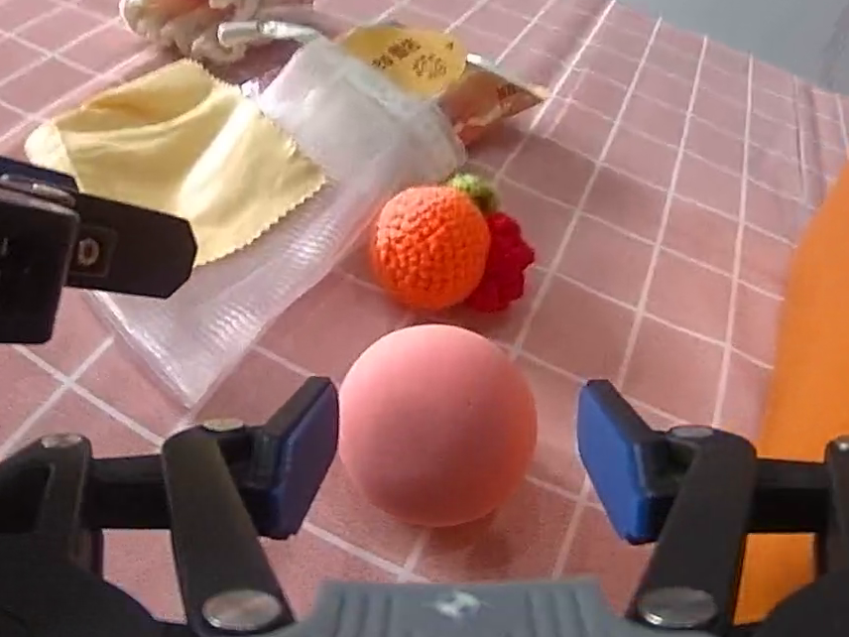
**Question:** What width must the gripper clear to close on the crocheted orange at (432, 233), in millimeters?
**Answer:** About 38 millimeters, judging by the image.

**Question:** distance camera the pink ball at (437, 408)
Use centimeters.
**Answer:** It's about 17.3 centimeters away.

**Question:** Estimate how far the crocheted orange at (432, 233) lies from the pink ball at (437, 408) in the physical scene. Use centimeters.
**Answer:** 7.4 centimeters

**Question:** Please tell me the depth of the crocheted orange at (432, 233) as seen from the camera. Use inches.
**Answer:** The camera is 9.2 inches from the crocheted orange at (432, 233).

